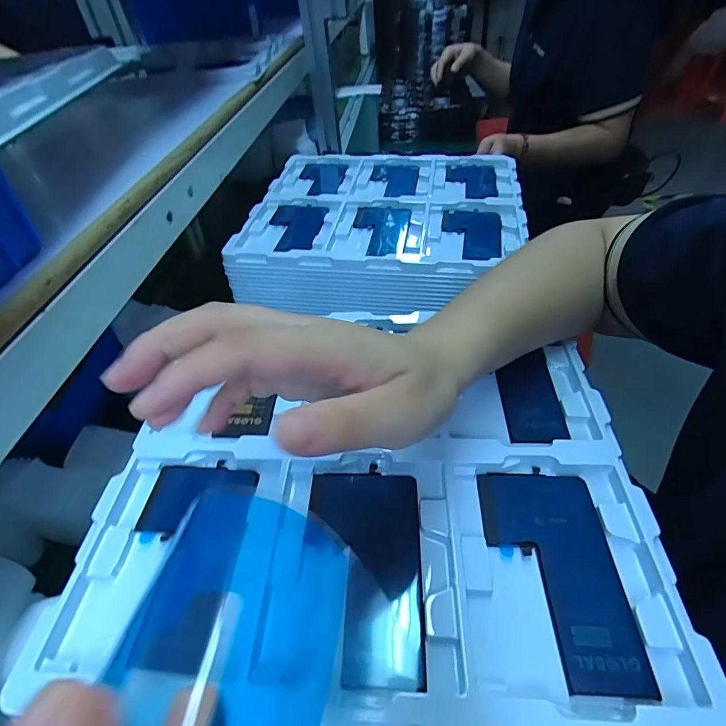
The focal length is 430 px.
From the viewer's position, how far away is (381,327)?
1.233 ft

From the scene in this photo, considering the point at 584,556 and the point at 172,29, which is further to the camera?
the point at 172,29

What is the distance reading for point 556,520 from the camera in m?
0.248

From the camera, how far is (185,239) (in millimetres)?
1100

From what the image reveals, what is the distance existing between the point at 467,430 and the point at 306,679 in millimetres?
170

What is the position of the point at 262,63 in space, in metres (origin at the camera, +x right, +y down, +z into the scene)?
(-0.136, -0.408, 0.589)

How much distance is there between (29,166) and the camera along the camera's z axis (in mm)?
453

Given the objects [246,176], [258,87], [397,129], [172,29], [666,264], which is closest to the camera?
[666,264]

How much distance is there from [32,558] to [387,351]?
37.6cm

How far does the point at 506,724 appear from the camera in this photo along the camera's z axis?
0.594ft

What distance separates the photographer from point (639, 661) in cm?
19.8

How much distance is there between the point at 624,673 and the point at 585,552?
2.14 inches

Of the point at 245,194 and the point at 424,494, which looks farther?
the point at 245,194

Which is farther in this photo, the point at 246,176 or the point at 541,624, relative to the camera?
the point at 246,176

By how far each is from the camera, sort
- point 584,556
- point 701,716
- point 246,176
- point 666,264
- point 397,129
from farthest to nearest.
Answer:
point 397,129, point 246,176, point 666,264, point 584,556, point 701,716

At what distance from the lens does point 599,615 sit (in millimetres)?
213

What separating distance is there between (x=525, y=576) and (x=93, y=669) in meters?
0.220

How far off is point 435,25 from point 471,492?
184.9 cm

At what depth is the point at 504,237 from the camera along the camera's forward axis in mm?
467

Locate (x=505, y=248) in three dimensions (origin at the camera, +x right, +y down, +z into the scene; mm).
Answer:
(149, -120, 453)

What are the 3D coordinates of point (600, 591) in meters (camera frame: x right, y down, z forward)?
(0.122, 0.117, 0.222)

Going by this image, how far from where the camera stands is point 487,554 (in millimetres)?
237

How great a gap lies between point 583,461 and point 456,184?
422 mm
